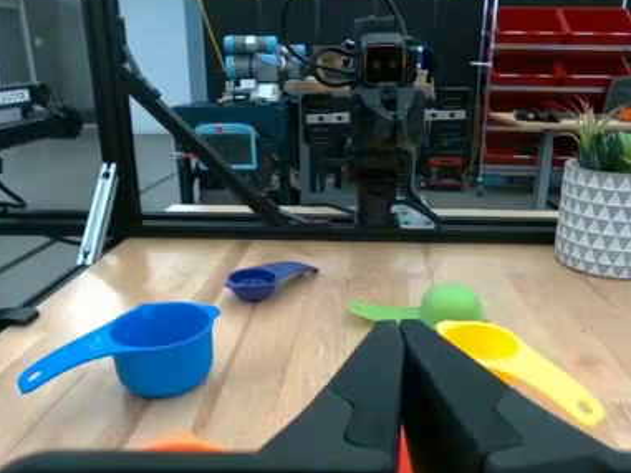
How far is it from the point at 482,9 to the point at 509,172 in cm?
125.5

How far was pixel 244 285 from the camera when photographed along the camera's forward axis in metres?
0.558

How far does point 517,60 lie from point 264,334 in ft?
13.207

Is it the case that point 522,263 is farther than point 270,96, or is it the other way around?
point 270,96

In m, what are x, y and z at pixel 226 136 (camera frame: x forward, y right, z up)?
(2.801, -0.455, 0.513)

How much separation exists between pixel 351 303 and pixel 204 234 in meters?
0.323

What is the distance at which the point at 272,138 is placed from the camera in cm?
290.1

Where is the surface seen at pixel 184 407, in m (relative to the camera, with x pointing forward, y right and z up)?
(0.394, -0.095, -0.126)

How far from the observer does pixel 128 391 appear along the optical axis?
414mm

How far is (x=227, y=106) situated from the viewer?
2.887 meters

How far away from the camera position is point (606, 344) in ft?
1.528

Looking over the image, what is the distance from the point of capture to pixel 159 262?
0.688 metres

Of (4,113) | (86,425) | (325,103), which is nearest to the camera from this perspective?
(86,425)

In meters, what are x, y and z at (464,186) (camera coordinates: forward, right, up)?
(3.846, 1.084, 0.364)

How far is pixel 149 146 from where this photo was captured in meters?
3.789

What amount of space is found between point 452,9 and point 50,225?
3.795 meters

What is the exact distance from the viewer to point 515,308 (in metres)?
0.540

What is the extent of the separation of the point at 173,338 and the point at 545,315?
35.8 centimetres

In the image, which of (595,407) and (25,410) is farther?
(25,410)

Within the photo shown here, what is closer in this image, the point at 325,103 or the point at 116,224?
the point at 325,103

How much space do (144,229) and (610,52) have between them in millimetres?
4097

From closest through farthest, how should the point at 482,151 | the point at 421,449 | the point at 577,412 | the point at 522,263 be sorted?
the point at 421,449 < the point at 577,412 < the point at 522,263 < the point at 482,151

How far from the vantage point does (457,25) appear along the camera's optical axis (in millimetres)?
3946
